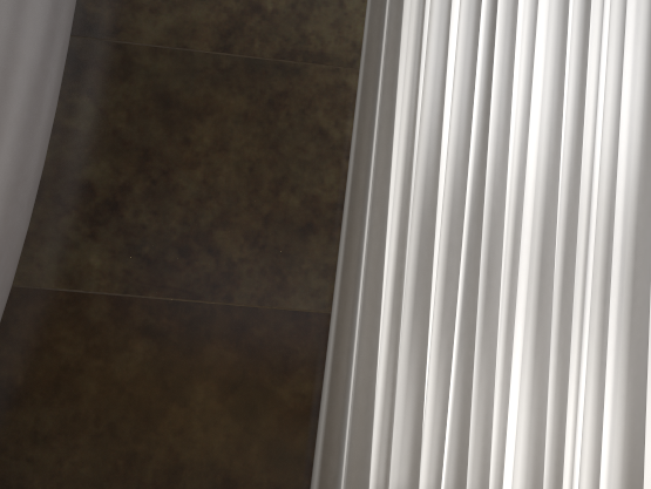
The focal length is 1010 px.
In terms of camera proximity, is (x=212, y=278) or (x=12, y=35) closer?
(x=12, y=35)

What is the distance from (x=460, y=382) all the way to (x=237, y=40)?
0.58 meters

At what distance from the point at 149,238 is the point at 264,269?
0.17 meters

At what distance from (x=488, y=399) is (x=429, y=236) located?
242 millimetres

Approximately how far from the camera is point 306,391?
1.51 meters

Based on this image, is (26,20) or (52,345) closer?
(26,20)

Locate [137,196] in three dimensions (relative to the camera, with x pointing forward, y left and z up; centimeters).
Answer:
(146, 27, 7)

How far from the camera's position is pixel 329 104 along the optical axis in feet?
4.88

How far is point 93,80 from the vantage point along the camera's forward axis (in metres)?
1.44

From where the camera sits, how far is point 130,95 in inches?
57.1

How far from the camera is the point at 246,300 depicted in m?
1.49

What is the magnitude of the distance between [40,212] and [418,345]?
0.56 metres

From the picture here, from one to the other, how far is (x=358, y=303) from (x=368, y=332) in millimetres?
46

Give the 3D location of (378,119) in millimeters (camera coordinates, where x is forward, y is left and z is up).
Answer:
(1453, -76, 180)

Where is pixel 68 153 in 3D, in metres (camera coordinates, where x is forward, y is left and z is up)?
(1.44, 0.37, 0.13)

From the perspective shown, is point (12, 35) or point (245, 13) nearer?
point (12, 35)

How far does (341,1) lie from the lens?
148 centimetres

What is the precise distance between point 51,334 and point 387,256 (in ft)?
1.59

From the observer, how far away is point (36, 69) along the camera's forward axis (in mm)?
1142

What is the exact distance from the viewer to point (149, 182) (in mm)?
1461

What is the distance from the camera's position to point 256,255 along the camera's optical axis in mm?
1487
